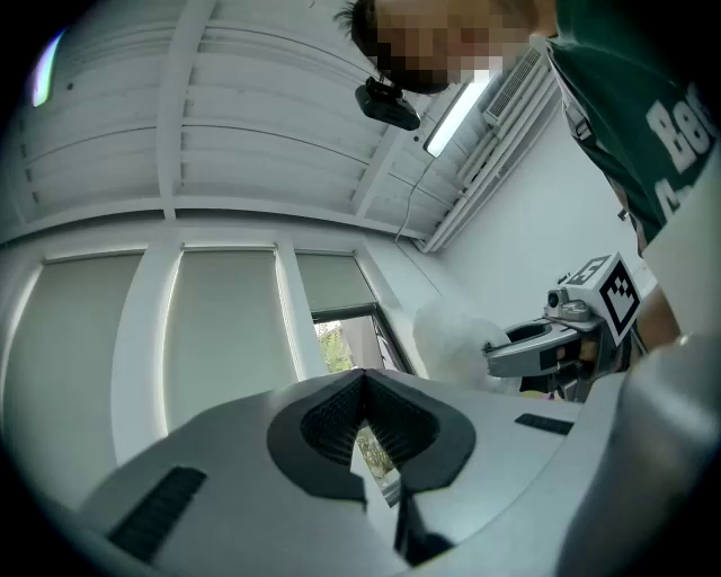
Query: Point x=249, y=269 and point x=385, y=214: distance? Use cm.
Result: The Euclidean distance from point x=249, y=269 to point x=385, y=214 measures 156.2 centimetres.
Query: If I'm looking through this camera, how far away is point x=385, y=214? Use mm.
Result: The depth of point x=385, y=214 is 1919 millimetres.
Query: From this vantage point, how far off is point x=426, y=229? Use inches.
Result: In camera coordinates, point x=426, y=229 has a depth of 90.7 inches.
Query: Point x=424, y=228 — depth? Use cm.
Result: The distance between the lens and point x=424, y=228 is 228.1 centimetres.
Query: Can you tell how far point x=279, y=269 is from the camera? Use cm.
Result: The depth of point x=279, y=269 is 121.3 centimetres.
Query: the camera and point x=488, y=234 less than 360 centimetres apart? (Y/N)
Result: Y
